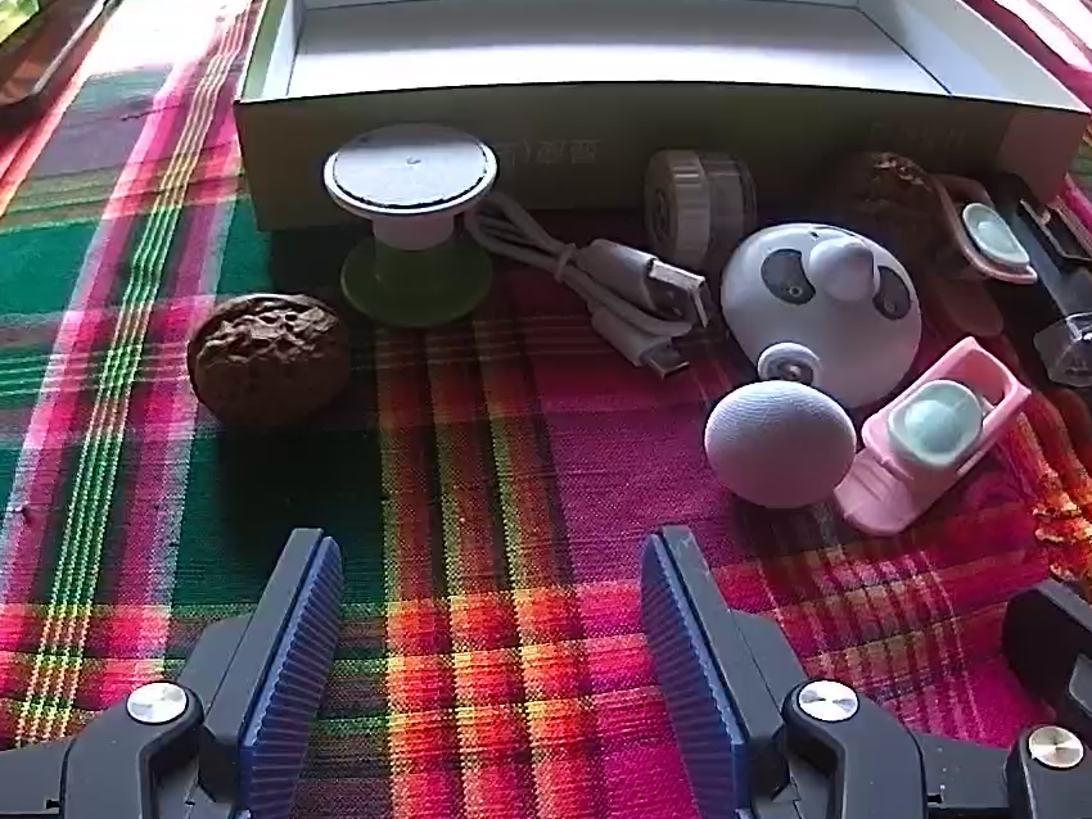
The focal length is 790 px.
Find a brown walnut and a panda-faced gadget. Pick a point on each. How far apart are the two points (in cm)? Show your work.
Brown walnut: pixel (270, 358), depth ~ 13.1 cm
Panda-faced gadget: pixel (822, 307), depth ~ 14.7 cm
Offset across the image ~ 10.3 cm
Depth offset = 14.7 - 13.1 = 1.6 cm
Distance = sqrt(offset across the image**2 + depth offset**2) = sqrt(10.3**2 + 1.6**2) = 10.4 cm
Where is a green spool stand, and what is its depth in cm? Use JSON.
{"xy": [411, 236], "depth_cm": 15.6}
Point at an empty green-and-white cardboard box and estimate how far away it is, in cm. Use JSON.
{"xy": [619, 114], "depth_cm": 17.0}
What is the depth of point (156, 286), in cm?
17.6
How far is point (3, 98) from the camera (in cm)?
24.3
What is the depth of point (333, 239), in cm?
18.7
